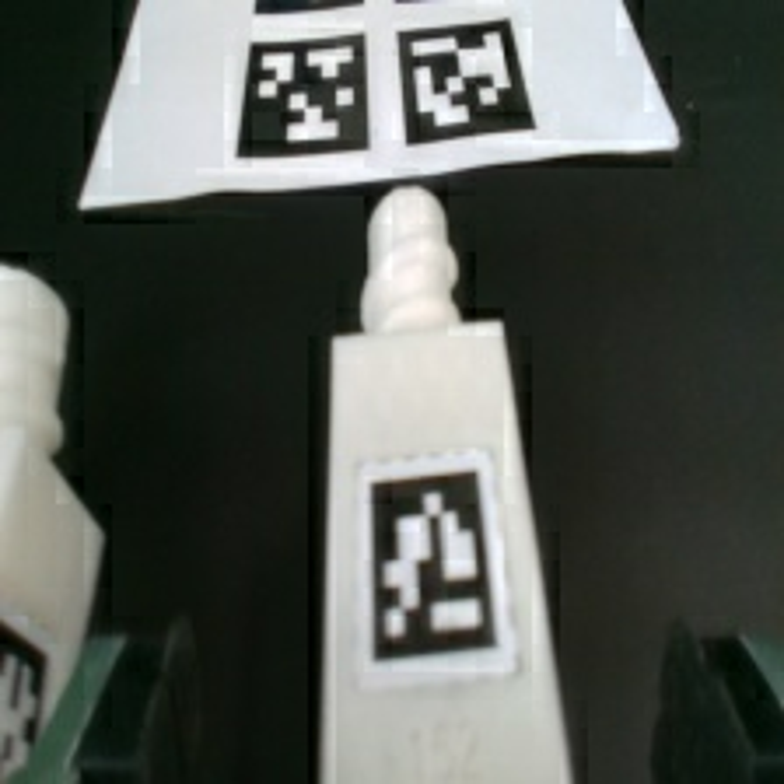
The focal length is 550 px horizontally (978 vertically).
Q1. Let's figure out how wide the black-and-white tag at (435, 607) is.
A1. 23 mm

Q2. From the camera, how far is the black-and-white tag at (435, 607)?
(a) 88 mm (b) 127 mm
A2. (a) 88 mm

